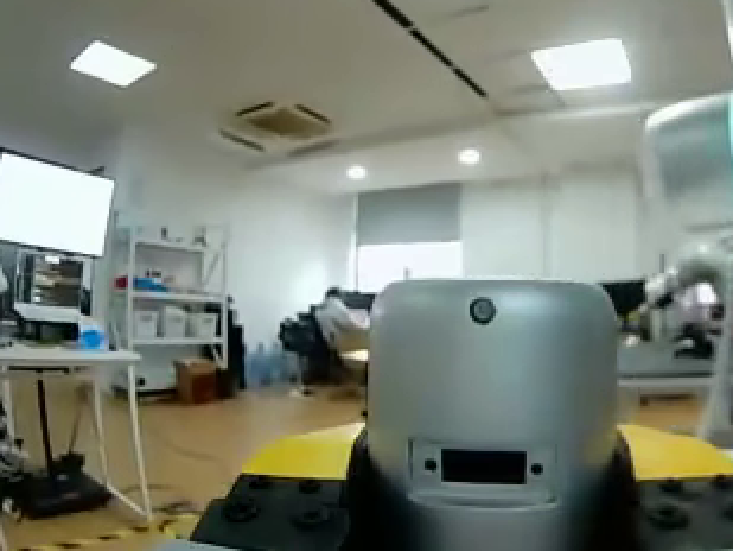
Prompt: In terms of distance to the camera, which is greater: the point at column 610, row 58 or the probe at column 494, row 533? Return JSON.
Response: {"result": "point at column 610, row 58"}

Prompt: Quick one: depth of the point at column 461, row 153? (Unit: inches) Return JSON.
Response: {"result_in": 190.9}

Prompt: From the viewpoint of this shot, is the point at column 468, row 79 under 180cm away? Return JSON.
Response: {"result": false}

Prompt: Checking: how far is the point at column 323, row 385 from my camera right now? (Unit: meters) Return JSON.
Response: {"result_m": 5.394}

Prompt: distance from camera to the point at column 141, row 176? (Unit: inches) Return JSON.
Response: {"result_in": 184.1}

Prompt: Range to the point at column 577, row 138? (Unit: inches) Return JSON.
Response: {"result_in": 167.8}

